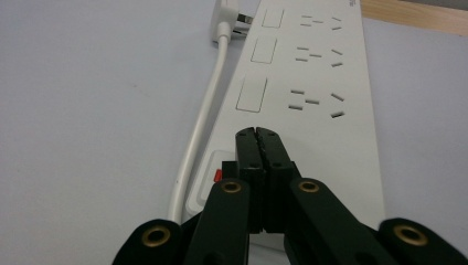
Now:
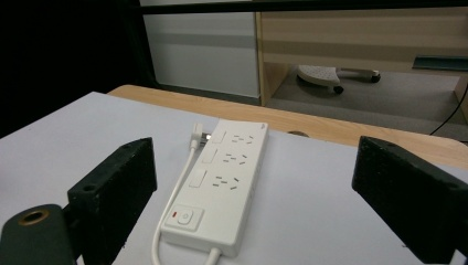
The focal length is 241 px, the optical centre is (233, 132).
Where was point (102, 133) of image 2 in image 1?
[47, 16]
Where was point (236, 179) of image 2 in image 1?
[337, 96]
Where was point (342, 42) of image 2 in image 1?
out of view
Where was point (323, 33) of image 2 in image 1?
out of view
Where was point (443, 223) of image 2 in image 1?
on the gripper
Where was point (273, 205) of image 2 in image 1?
[406, 151]
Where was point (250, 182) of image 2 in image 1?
[370, 103]
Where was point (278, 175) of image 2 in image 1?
[394, 91]
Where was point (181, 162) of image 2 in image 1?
[200, 66]
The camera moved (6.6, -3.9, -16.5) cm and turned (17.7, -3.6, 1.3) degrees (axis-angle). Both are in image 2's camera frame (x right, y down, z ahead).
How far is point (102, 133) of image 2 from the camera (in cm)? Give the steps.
Match in image 1: (47, 16)
Lens distortion: small
Without the rotation = (47, 16) rotated by (-17.7, 3.6, -1.3) degrees = (83, 104)
Shift in y = 104 − 133 = -29 px
Pixels from centre = 104 − 132 = -28 px
Depth = (focal length × move down − pixels from centre × move ahead) ÷ shift = (241 × (-3.9) − (-28) × (-16.5)) ÷ (-29) = (-939.9 − 462) ÷ (-29) = -1401.9 ÷ (-29) = 48.3 cm
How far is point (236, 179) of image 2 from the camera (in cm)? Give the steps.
Match in image 1: (337, 96)
Lens distortion: small
Without the rotation = (337, 96) rotated by (-17.7, 3.6, -1.3) degrees = (356, 168)
Shift in x = 356 − 236 = 120 px
Pixels from centre = 356 − 233 = 123 px
Depth = (focal length × move right − pixels from centre × move ahead) ÷ shift = (241 × 6.6 − 123 × (-16.5)) ÷ 120 = (1590.6 − (-2029.5)) ÷ 120 = 3620.1 ÷ 120 = 30.2 cm
